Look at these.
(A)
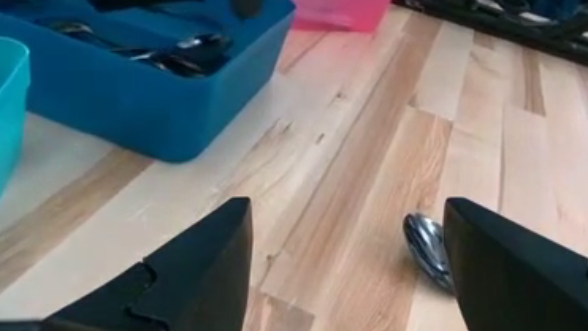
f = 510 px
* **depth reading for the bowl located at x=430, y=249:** 29.0 cm.
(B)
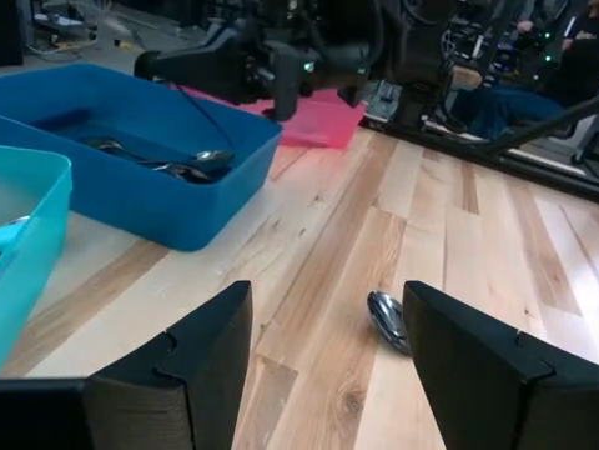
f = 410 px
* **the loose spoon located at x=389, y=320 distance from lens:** 28.8 cm.
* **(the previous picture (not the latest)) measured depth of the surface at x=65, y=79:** 29.8 cm.
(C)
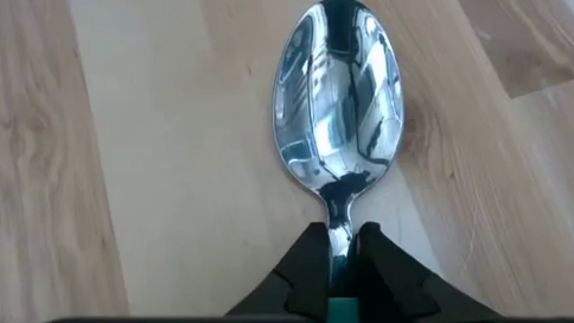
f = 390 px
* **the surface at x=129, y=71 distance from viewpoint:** 12.2 cm.
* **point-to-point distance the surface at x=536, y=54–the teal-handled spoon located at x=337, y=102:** 7.5 cm.
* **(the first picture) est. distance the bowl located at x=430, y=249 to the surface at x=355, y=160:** 10.1 cm.
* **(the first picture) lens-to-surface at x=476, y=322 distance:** 9.2 cm.
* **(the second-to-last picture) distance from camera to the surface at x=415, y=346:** 9.7 cm.
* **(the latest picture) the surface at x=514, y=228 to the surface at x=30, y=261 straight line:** 13.7 cm.
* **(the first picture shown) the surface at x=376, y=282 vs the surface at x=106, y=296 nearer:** The surface at x=106, y=296.
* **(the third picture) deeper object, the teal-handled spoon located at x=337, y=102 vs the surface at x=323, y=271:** The teal-handled spoon located at x=337, y=102.
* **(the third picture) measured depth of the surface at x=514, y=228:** 10.9 cm.
